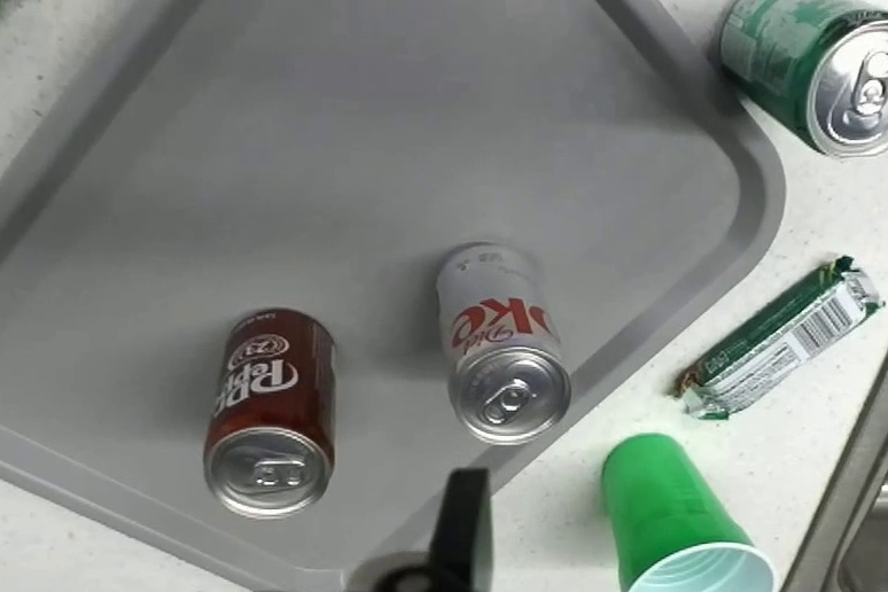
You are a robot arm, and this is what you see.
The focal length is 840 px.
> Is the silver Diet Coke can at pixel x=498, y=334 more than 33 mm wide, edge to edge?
Yep.
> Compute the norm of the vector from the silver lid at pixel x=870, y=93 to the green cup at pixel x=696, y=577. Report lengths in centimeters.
30.8 cm
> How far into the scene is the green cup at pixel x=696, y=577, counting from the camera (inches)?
20.8 in or so.
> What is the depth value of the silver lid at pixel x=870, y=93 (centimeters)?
32.8 cm, roughly.
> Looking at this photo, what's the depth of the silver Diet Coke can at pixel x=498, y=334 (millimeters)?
Depth: 373 mm.
